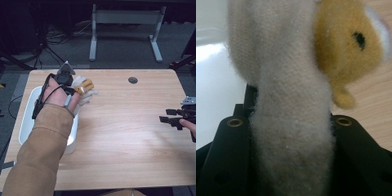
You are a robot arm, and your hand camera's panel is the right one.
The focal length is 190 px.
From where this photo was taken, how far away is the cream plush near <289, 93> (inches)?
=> 2.8 inches
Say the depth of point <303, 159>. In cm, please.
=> 6.8 centimeters
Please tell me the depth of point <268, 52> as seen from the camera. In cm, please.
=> 7.7 centimeters
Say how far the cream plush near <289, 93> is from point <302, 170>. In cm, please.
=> 2.9 centimeters
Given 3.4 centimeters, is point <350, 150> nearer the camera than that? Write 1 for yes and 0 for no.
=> 0
